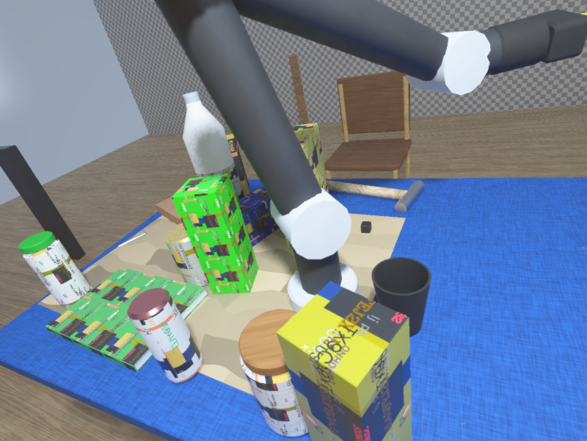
<question>Range to the box near <217, 233>? Roughly is fine.</question>
<answer>53 cm</answer>
<question>Which one is more in the foreground, the hammer near <381, 192> or the jar near <54, 267>?</question>
<answer>The jar</answer>
<question>does the cup near <403, 282> exceed 20 cm in distance from the camera
Return a boolean.</question>
<answer>True</answer>
<question>Tell me how far into the scene the spot at <114, 275> sits, measured from the camera. Roughly is fine.</question>
<answer>70 cm</answer>
<question>Judging from the image, how far is the hammer near <381, 192> from the jar near <54, 267>? Roughly is fine.</question>
<answer>69 cm</answer>
<question>Range to the spot at <198, 255>? Roughly is fine.</question>
<answer>56 cm</answer>
<question>i need the depth for the spot at <276, 231>
Roughly is fine.</question>
<answer>75 cm</answer>
<question>From this vantage point, how far off is the spot at <202, 106>? Roughly is fine.</question>
<answer>67 cm</answer>
